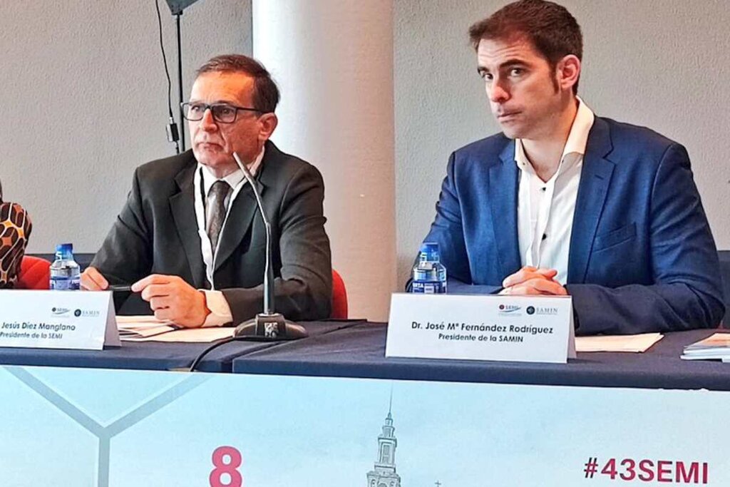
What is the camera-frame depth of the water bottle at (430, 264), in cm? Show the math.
Opposite edges: (428, 242), (428, 293)
True span across the view ≈ 9.1 cm
Span in the image = 293 − 242 = 51 px
Focal length ≈ 1910 px
Distance = focal length × true span ÷ span in the image = 1910 × 9.1 ÷ 51 = 340.8 cm
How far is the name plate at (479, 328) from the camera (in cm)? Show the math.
Opposite edges: (387, 327), (575, 329)
True span across the view ≈ 27.8 cm
Span in the image = √((575 − 387)² + (329 − 327)²) = 188 px
Distance = focal length × true span ÷ span in the image = 1910 × 27.8 ÷ 188 = 282.4 cm
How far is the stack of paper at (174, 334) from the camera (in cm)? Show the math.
Opposite edges: (117, 328), (234, 330)
True span across the view ≈ 19.5 cm
Span in the image = √((234 − 117)² + (330 − 328)²) = 117 px
Distance = focal length × true span ÷ span in the image = 1910 × 19.5 ÷ 117 = 318.3 cm
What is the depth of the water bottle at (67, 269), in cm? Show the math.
Opposite edges: (65, 243), (65, 290)
True span across the view ≈ 8.4 cm
Span in the image = 290 − 243 = 47 px
Distance = focal length × true span ÷ span in the image = 1910 × 8.4 ÷ 47 = 341.4 cm
